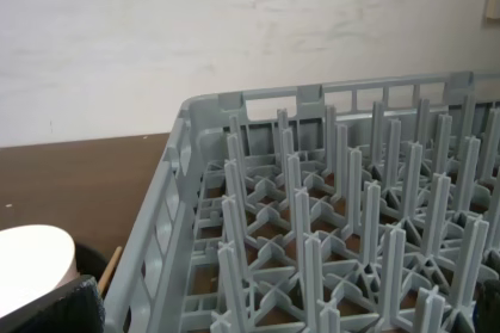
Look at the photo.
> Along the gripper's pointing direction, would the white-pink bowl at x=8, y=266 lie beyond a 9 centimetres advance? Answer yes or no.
Yes.
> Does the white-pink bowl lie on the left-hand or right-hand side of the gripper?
Left.
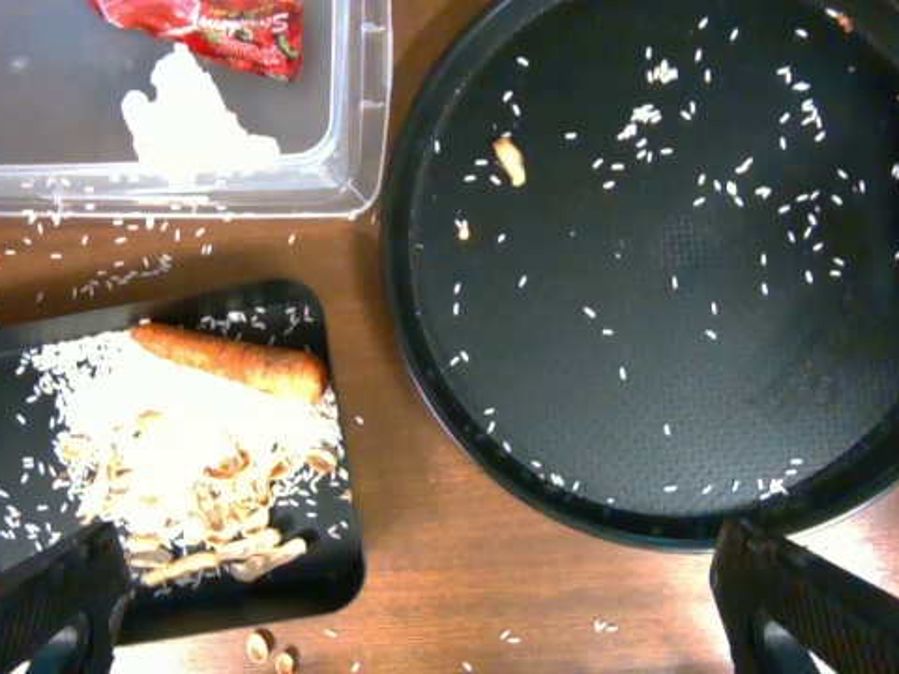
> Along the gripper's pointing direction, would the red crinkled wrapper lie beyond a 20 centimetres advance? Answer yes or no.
Yes.
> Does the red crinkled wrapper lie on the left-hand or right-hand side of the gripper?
Left.
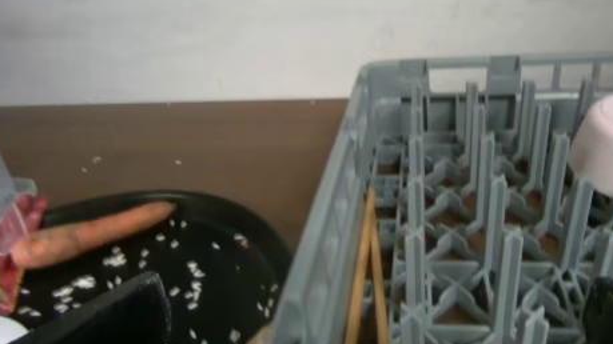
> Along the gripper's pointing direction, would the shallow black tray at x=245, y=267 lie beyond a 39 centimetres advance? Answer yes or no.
No.
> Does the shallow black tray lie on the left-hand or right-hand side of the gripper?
Left.
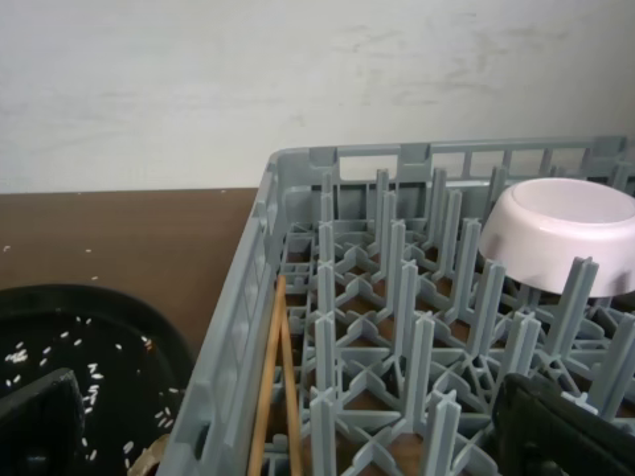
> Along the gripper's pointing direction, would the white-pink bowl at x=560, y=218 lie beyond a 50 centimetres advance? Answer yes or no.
No.
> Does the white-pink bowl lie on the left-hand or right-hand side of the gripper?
Right.
